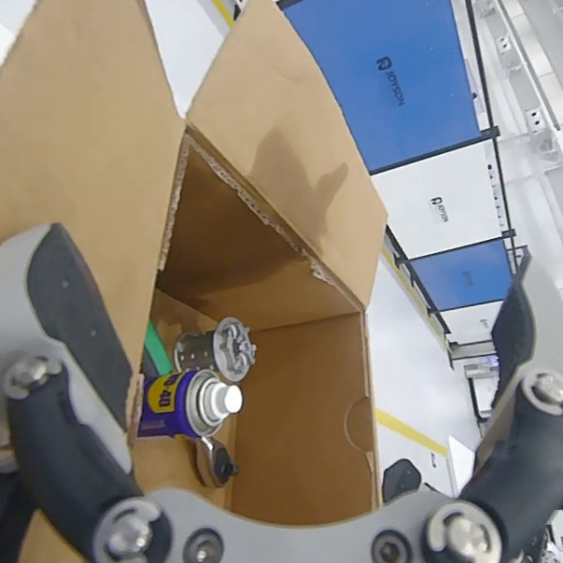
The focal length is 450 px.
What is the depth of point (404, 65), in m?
2.663
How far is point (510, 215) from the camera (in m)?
3.790
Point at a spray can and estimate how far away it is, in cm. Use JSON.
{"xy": [188, 402], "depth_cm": 27.9}
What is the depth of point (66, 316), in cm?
8.8
